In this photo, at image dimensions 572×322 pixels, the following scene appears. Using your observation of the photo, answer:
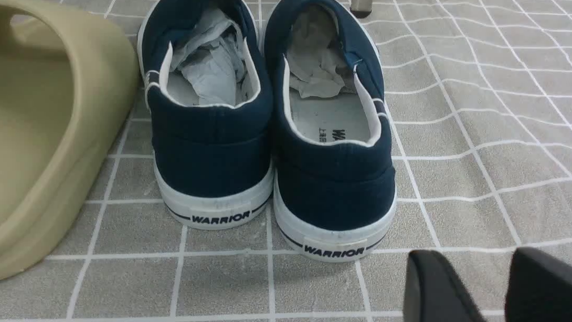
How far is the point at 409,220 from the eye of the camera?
0.306 metres

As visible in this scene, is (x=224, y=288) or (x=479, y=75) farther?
(x=479, y=75)

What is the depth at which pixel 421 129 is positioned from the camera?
378 millimetres

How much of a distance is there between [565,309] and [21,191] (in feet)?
0.833

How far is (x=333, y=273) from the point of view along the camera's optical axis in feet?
0.873

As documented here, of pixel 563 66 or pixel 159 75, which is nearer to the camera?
pixel 159 75

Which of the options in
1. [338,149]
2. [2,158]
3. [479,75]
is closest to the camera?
[338,149]

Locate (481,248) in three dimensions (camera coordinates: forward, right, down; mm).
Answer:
(298, 121, 54)

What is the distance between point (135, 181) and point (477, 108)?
0.292 meters

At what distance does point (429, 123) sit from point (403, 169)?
0.065 meters

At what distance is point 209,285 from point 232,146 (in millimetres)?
75

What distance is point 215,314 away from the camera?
0.775 ft

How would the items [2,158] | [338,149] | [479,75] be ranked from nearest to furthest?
[338,149], [2,158], [479,75]

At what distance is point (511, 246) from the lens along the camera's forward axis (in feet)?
0.992

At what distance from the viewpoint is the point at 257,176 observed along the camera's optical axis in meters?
0.258

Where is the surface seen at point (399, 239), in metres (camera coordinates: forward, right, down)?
(0.293, 0.070, 0.048)

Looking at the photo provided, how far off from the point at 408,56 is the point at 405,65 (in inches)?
0.84

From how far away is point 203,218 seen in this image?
262mm

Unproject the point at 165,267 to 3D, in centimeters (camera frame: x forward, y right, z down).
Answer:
(25.1, -6.4, 5.6)

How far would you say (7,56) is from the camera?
0.321m

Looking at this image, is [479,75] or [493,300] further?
[479,75]

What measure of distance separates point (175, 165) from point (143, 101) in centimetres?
12.3

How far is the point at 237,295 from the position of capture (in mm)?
246
